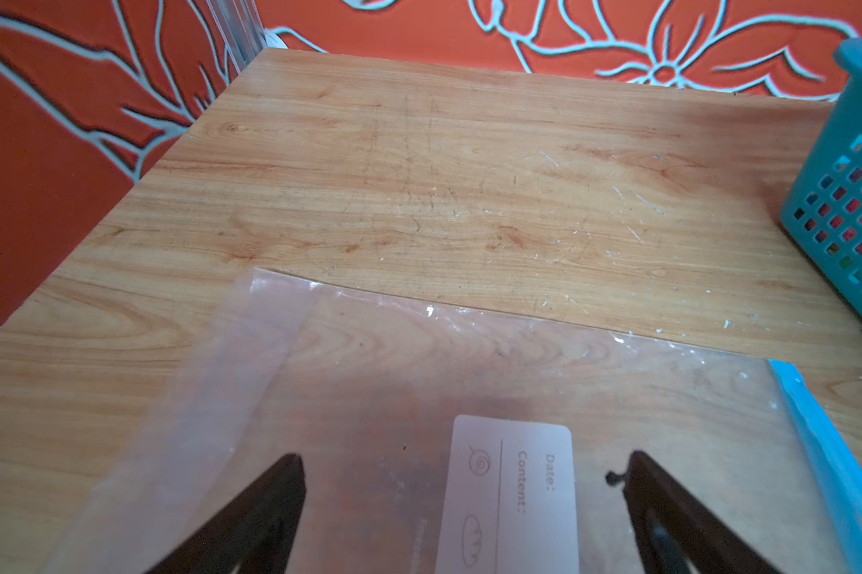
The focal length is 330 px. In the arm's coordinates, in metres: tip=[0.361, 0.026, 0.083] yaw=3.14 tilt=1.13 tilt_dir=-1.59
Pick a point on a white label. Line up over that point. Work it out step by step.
White label: pixel (508, 541)
Where the gripper would land: (454, 504)
Offset right in the image ≈ 0.024 m
Offset up in the image ≈ -0.013 m
Image right, in the arm's axes = (cos(yaw), sin(yaw)) = (cos(3.14), sin(3.14)) = (-1.000, 0.002)
Image up, in the arm's axes = (-sin(yaw), cos(yaw)) = (-0.002, -1.000)
Move = offset right × image right + offset up × image up = 0.024 × (-1.000, 0.002) + (-0.013) × (-0.002, -1.000) = (-0.024, 0.013) m
Goal = tip + move = (0.361, 0.026) + (-0.024, 0.013) = (0.337, 0.039) m
Distance to move = √((-0.024)² + 0.013²) = 0.027 m
Lined up before the move (within 0.02 m)? 0.027 ≥ 0.02, so no
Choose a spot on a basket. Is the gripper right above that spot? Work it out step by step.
Basket: pixel (854, 216)
Where the gripper would land: (454, 504)
Offset right in the image ≈ 0.250 m
Offset up in the image ≈ 0.135 m
Image right, in the arm's axes = (cos(yaw), sin(yaw)) = (cos(3.14), sin(3.14)) = (-1.000, 0.002)
Image up, in the arm's axes = (-sin(yaw), cos(yaw)) = (-0.002, -1.000)
Move = offset right × image right + offset up × image up = 0.250 × (-1.000, 0.002) + 0.135 × (-0.002, -1.000) = (-0.250, -0.135) m
Goal = tip + move = (0.361, 0.026) + (-0.250, -0.135) = (0.111, -0.109) m
Distance to move = √((-0.250)² + (-0.135)²) = 0.284 m
Lined up (within 0.02 m)? 0.284 ≥ 0.02, so no
